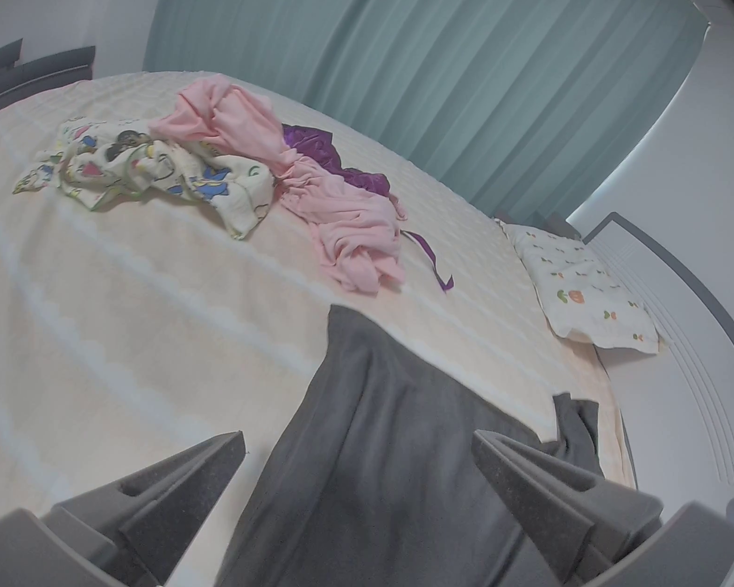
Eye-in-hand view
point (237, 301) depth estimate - 17.8 centimetres
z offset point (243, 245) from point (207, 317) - 6.3 centimetres
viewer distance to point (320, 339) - 19.3 centimetres
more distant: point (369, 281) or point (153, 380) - Point (369, 281)
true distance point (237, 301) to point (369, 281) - 12.7 centimetres
